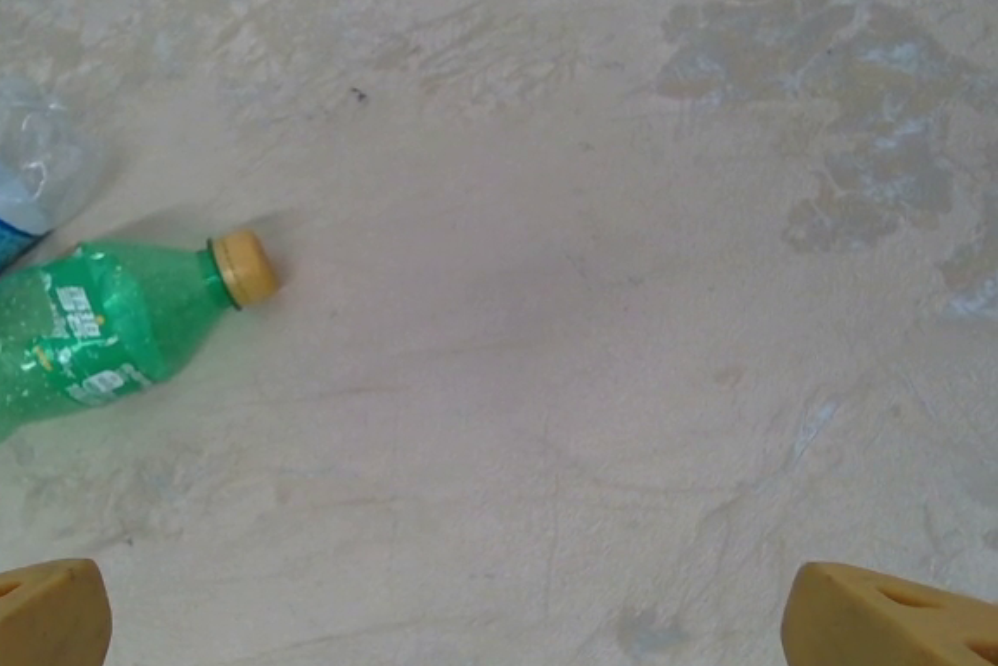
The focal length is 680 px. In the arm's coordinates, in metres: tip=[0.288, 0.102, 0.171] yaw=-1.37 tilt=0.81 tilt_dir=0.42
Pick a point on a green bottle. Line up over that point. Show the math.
Green bottle: pixel (49, 345)
Going straight down, the gripper lands at: (550, 578)
Error right in the picture ≈ -0.174 m
Error up in the picture ≈ 0.081 m
Picture right, in the arm's axes = (cos(yaw), sin(yaw)) = (cos(-1.37), sin(-1.37)) = (0.199, -0.980)
Picture up, in the arm's axes = (-sin(yaw), cos(yaw)) = (0.980, 0.199)
Move = error right × picture right + error up × picture up = -0.174 × (0.199, -0.980) + 0.081 × (0.980, 0.199) = (0.045, 0.187) m
New position = tip + move = (0.288, 0.102) + (0.045, 0.187) = (0.333, 0.289) m
Distance to move = √(0.045² + 0.187²) = 0.192 m
Lined up before moving (within 0.02 m)? 0.192 ≥ 0.02, so no
